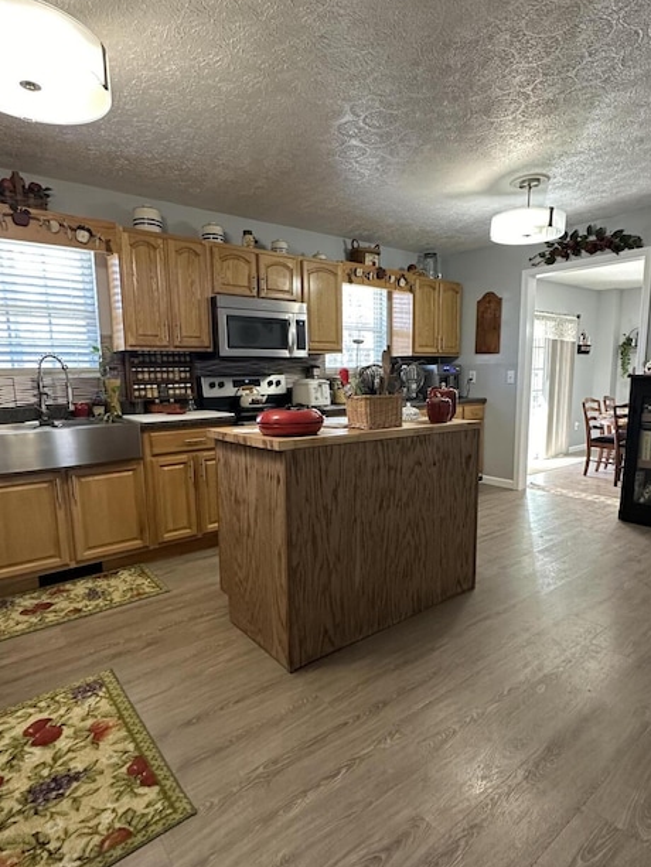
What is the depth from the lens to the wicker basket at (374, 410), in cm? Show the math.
Opposite edges: (346, 412), (402, 411)
Actual span across the view ≈ 26.2 cm
Span in the image = sqrt((402 - 346)^2 + (412 - 411)^2) = 56 px
Focal length ≈ 480 px
Distance = focal length * actual span / span in the image = 480 * 26.2 / 56 = 224.6 cm
